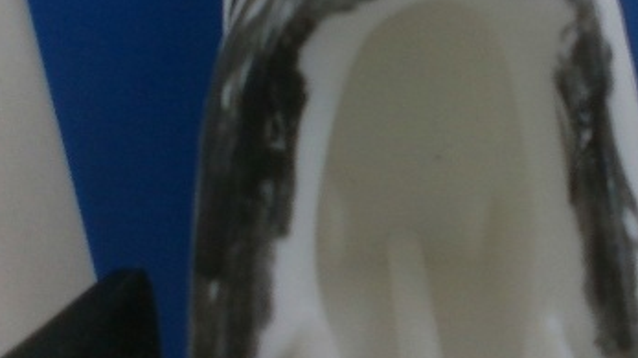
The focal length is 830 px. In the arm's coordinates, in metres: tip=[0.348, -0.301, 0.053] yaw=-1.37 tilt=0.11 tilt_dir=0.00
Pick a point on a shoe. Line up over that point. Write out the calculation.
Shoe: pixel (425, 224)
Spot straight below the gripper: (404, 229)
Error right in the image ≈ 0.001 m
Error up in the image ≈ 0.026 m
Image right, in the arm's axes = (cos(yaw), sin(yaw)) = (cos(-1.37), sin(-1.37)) = (0.199, -0.980)
Image up, in the arm's axes = (-sin(yaw), cos(yaw)) = (0.980, 0.199)
Move = error right * image right + error up * image up = 0.001 * (0.199, -0.980) + 0.026 * (0.980, 0.199) = (0.026, 0.004) m
Target = tip + move = (0.348, -0.301) + (0.026, 0.004) = (0.374, -0.297) m
Distance to move = sqrt(0.026^2 + 0.004^2) = 0.026 m
Lined up already (within 0.02 m)? 0.026 >= 0.02, so no
